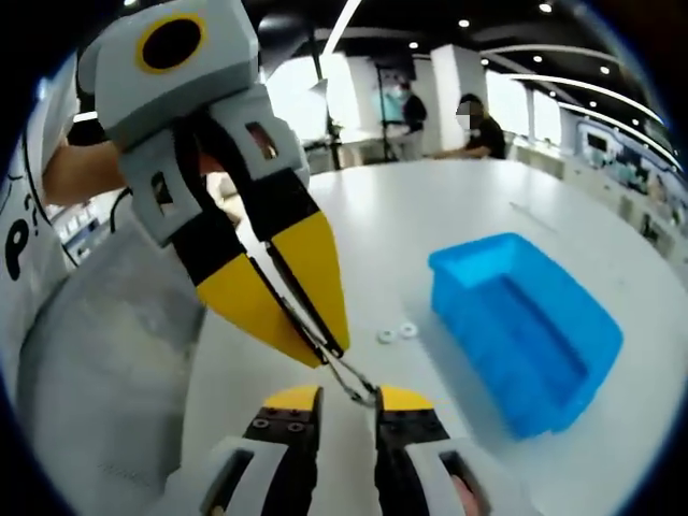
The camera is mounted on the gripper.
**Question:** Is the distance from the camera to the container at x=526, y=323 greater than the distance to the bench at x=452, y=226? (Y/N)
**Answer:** N

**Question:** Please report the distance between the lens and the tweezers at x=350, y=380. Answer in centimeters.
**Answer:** 16.1 centimeters

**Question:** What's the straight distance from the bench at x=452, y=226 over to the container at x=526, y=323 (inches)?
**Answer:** 7.9 inches

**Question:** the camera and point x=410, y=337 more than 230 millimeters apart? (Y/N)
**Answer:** N

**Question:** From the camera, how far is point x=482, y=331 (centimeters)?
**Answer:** 13.5 centimeters

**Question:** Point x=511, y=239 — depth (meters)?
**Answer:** 0.191 meters

